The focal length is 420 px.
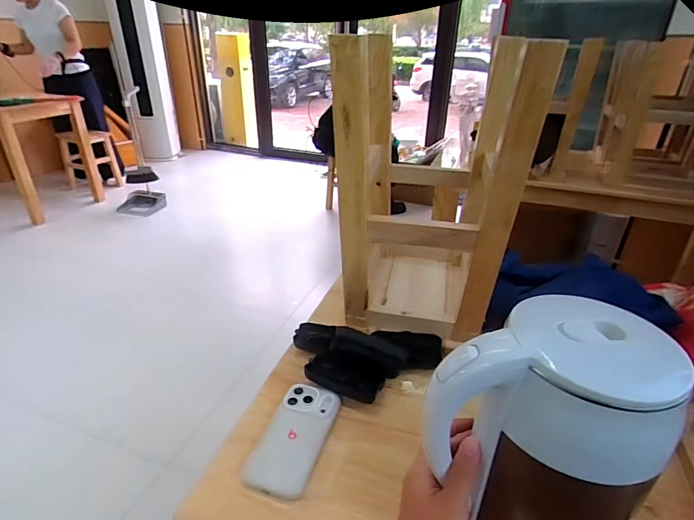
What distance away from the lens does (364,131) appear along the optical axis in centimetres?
52.5

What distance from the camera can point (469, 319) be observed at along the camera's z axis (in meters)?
0.630

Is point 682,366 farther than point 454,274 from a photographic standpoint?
No

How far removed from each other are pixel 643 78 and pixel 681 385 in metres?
1.356

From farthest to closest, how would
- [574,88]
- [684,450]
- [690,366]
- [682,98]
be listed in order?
[682,98] > [574,88] > [684,450] > [690,366]

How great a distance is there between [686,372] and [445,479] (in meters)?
0.209

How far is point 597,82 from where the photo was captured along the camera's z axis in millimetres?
1767

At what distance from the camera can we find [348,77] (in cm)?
49.5

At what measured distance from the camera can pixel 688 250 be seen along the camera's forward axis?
5.974ft

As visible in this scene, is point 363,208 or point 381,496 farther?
point 363,208

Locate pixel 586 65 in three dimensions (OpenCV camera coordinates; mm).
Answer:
(759, -617, 1316)

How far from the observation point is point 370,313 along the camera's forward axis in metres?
0.680

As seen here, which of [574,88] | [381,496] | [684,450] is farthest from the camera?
[574,88]

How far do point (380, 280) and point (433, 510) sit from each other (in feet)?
1.588

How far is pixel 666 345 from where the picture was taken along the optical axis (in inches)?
13.19

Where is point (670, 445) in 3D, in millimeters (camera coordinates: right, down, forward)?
(240, 138, 308)

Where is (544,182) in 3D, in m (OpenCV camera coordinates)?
(0.671, -0.265, 1.413)

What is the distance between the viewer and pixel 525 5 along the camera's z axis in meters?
2.390

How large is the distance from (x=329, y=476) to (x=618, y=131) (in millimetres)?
1502

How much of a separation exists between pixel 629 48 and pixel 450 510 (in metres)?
1.698

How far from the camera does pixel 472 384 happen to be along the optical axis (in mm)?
332

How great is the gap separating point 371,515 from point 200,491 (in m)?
0.186

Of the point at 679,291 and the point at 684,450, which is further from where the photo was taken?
the point at 679,291
